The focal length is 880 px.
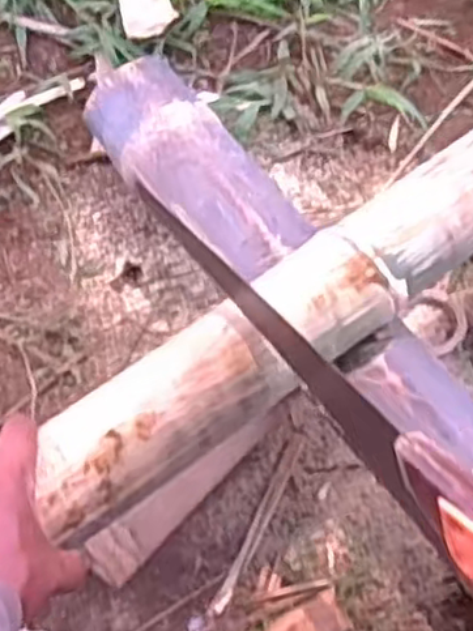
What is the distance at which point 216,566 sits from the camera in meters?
0.745

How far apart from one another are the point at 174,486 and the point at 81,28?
1.913ft

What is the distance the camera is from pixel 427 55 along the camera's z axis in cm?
103.0

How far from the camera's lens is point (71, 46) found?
1.002 metres

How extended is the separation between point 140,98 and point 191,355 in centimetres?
27.1

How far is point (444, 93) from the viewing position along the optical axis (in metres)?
1.010

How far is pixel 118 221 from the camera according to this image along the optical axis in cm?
90.1

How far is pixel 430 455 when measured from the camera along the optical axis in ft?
1.522

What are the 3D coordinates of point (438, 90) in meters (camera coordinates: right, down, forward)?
(0.234, -0.262, 1.011)

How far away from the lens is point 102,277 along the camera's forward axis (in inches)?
34.03

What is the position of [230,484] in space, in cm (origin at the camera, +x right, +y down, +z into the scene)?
(-0.6, 14.3, 77.8)

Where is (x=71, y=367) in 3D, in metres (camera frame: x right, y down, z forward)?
(-0.151, 0.046, 0.807)

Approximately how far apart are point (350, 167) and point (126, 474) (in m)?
0.493

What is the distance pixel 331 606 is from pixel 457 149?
369 mm

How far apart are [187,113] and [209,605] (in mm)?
406

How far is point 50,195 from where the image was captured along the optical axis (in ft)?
2.973

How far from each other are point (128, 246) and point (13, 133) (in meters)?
0.182

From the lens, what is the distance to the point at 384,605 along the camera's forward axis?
2.378ft
